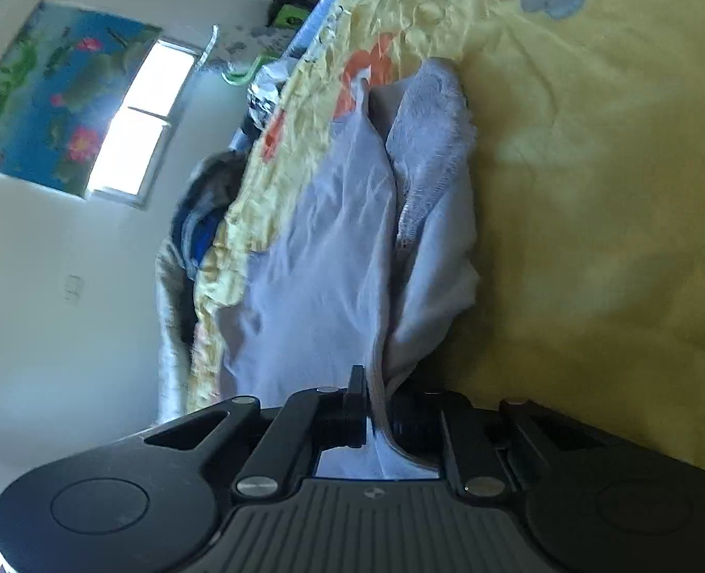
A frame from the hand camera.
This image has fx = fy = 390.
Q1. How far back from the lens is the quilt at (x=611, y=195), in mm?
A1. It's about 85 mm away.

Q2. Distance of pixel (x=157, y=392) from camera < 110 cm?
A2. No

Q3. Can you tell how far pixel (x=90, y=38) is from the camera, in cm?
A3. About 167.7 cm from the camera.

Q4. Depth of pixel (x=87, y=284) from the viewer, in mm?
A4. About 1813 mm from the camera.

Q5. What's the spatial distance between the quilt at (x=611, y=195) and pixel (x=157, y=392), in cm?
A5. Estimated: 235.0 cm.

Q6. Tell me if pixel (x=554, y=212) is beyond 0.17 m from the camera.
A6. No

